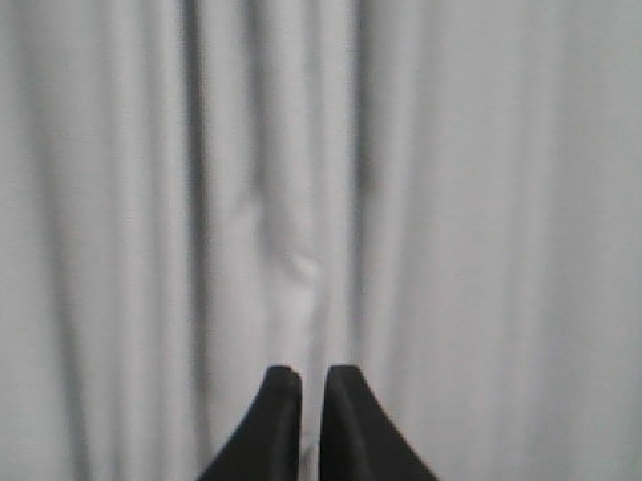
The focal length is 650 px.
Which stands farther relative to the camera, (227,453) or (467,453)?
(467,453)

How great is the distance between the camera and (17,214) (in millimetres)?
504

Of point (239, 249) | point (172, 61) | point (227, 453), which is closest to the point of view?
point (227, 453)

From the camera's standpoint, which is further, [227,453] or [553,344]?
[553,344]

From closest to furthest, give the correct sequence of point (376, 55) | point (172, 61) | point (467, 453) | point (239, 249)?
1. point (172, 61)
2. point (239, 249)
3. point (376, 55)
4. point (467, 453)

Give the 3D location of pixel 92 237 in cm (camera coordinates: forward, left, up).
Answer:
(53.9, 18.8, 0.3)

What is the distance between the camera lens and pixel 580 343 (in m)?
0.774

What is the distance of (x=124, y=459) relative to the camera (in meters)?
0.586

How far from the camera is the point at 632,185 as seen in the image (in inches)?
29.44

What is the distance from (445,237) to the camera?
67.9 centimetres

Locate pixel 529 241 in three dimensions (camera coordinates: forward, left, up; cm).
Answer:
(72.1, -22.8, -0.1)

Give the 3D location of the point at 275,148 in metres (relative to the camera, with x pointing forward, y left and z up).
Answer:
(0.546, 0.038, 0.077)

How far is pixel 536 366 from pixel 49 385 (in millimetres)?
519

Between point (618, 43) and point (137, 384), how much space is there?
0.588m

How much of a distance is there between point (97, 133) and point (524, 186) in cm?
43.4

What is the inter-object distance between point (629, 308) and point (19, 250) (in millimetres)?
661

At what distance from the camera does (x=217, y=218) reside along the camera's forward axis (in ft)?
1.780

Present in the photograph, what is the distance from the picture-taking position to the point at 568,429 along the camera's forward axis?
31.19 inches

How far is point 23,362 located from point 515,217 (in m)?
0.496

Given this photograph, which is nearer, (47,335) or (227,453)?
(227,453)

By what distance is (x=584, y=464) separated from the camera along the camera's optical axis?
807 millimetres

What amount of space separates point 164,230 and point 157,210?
0.057ft

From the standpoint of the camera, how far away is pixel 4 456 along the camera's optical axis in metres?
0.541
